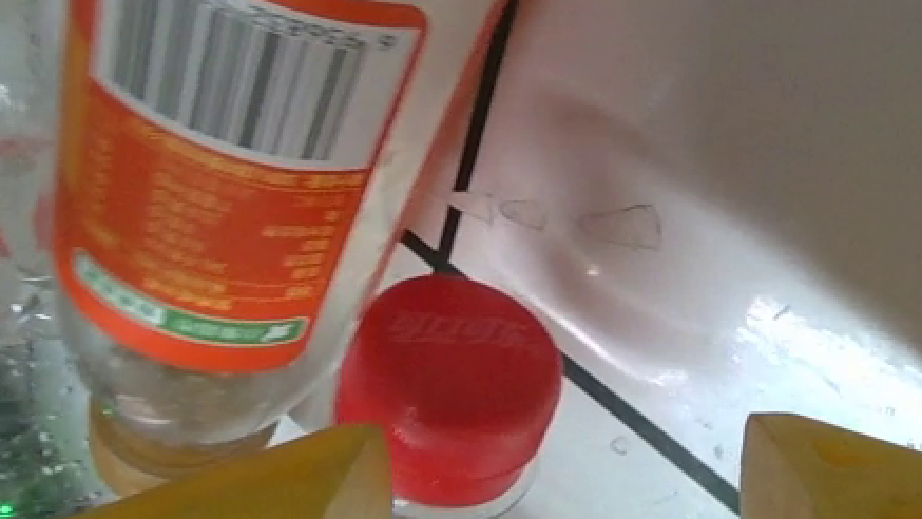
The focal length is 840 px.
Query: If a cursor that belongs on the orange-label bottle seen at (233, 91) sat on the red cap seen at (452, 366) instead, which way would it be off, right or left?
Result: Right.
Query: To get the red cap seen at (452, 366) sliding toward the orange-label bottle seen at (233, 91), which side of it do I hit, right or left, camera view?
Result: Right.
